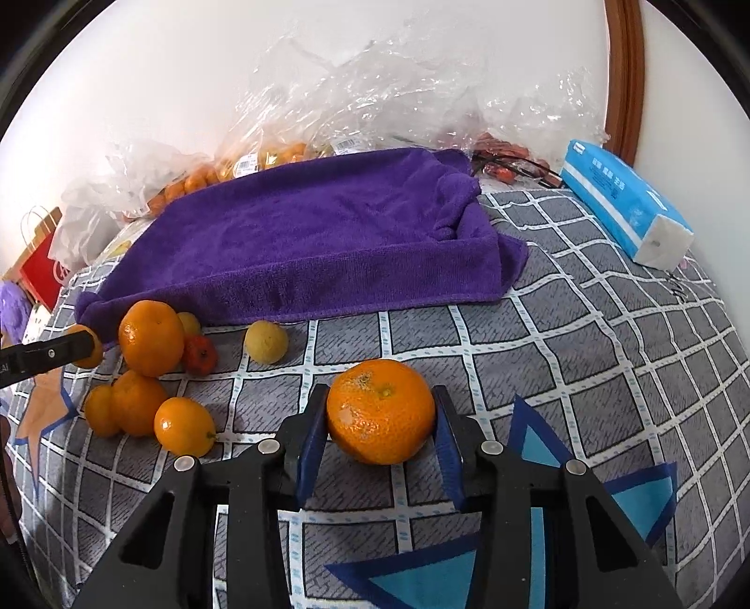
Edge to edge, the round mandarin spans 3.9 centimetres.
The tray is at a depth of 22.9 centimetres.
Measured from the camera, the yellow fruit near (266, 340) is 14.4 centimetres away.
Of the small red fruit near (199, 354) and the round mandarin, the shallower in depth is the round mandarin.
